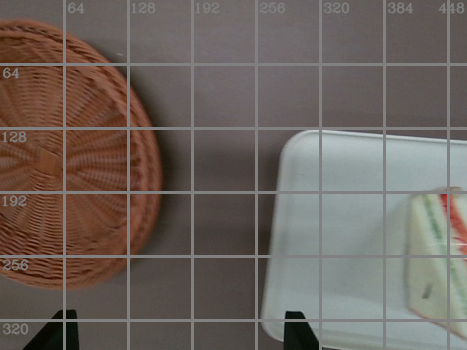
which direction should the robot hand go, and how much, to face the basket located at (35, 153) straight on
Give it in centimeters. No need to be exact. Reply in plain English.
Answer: Pointing the fingers straight at the basket located at (35, 153) calls for a shift of 19 centimeters to the left and 7 centimeters up.
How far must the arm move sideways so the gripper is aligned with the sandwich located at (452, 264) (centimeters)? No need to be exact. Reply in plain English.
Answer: To be in line with the sandwich located at (452, 264), the fingertips should slide 25 centimeters to the right.
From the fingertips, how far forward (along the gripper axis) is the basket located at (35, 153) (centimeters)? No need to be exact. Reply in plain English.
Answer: Along where the gripper points, the separation between its tips and the basket located at (35, 153) is 27 centimeters.
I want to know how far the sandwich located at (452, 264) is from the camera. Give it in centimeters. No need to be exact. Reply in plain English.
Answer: In this image, the depth of the sandwich located at (452, 264) is roughly 33 centimeters.
